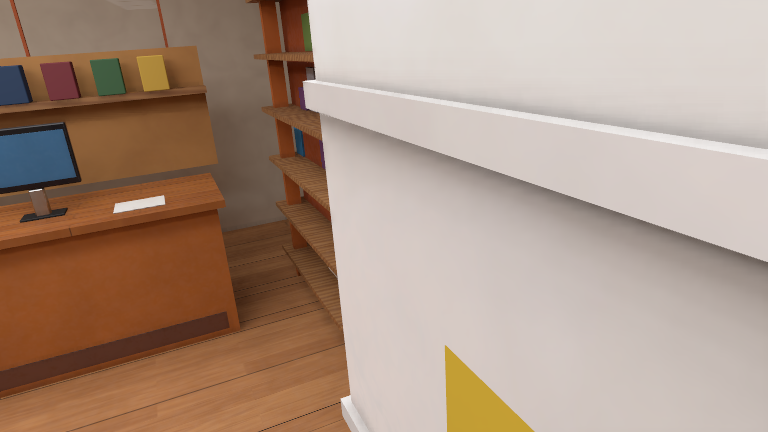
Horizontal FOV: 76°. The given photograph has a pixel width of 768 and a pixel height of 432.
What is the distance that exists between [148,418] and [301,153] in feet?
6.993

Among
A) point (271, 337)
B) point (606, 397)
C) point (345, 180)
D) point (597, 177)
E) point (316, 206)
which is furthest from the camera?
point (316, 206)

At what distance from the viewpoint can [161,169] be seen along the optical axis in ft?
13.121

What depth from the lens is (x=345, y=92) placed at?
1.198ft

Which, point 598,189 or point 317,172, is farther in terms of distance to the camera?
point 317,172

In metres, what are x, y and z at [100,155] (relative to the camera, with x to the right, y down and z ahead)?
(-2.191, -0.468, 3.788)

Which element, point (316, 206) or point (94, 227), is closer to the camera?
point (94, 227)

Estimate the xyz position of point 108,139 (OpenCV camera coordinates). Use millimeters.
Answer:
(-2125, -590, 3780)

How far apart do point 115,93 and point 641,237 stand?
405.2 cm

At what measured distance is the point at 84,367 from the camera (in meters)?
3.142

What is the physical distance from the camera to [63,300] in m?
2.987

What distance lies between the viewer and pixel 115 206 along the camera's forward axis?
3.146 m

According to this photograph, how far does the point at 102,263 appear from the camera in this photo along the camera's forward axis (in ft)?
9.907

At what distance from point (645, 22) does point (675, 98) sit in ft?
0.082

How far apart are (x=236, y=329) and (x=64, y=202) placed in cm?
145.2

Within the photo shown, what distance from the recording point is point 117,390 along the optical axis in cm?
298.9

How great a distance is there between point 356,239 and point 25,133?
326.5 cm

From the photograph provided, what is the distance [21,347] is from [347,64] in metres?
3.493

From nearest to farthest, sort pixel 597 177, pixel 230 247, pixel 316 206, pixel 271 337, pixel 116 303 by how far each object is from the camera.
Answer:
pixel 597 177
pixel 116 303
pixel 271 337
pixel 316 206
pixel 230 247

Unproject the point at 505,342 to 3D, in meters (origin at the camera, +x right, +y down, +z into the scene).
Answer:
(0.063, 0.065, 0.254)

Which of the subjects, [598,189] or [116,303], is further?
[116,303]

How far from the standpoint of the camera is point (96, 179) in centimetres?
382.4

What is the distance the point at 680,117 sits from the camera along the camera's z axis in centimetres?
14.4
